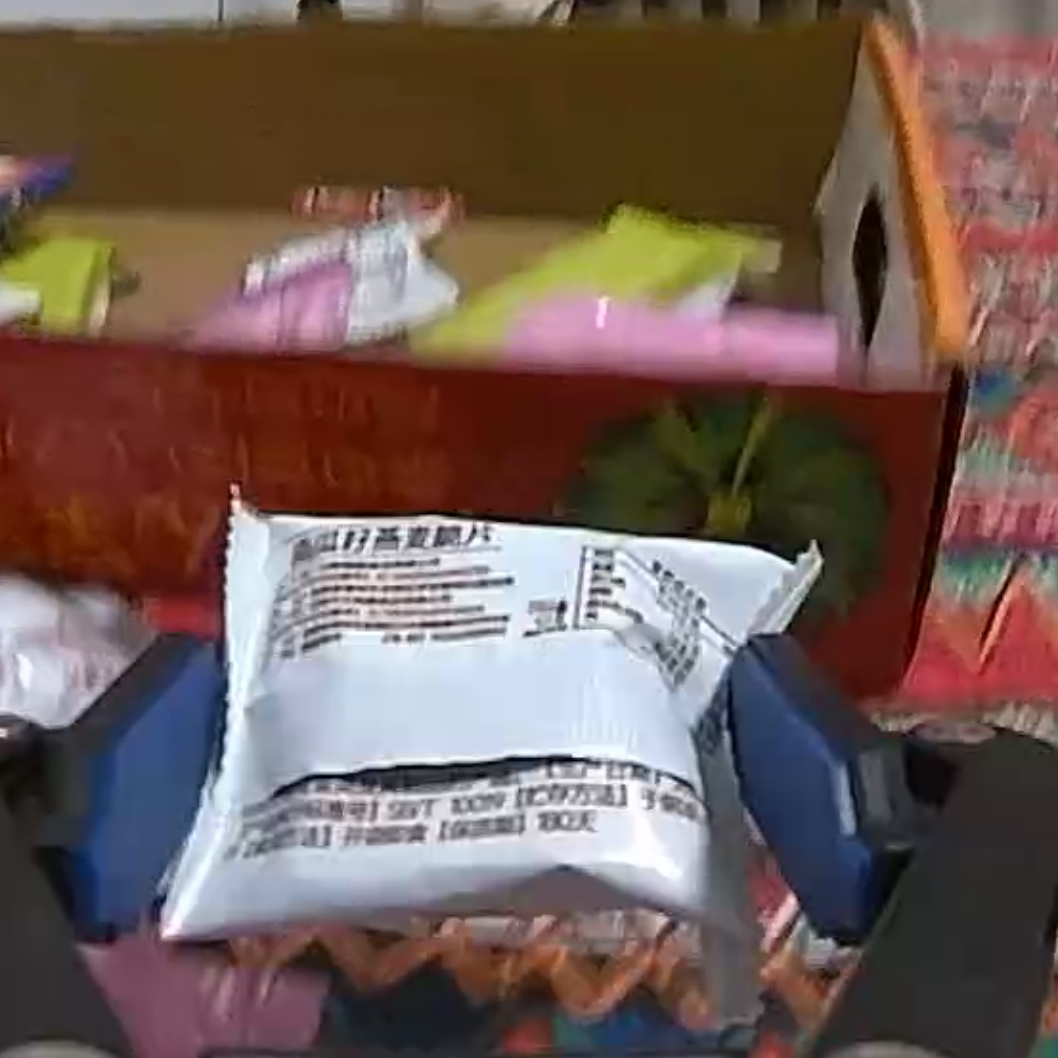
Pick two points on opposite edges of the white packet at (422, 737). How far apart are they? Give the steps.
Real size ≈ 4.5 cm
Edge pixels: (224, 720), (725, 764)
Size in pixels = √((725 − 224)² + (764 − 720)²) = 503 px
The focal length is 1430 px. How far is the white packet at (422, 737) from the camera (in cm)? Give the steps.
Depth = focal length × real size ÷ size in pixels = 1430 × 4.5 ÷ 503 = 12.8 cm
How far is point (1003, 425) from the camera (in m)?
0.336
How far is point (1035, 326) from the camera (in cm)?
38.4
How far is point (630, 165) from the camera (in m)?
0.451
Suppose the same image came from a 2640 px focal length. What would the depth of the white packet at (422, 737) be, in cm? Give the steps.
Depth = focal length × real size ÷ size in pixels = 2640 × 4.5 ÷ 503 = 23.6 cm
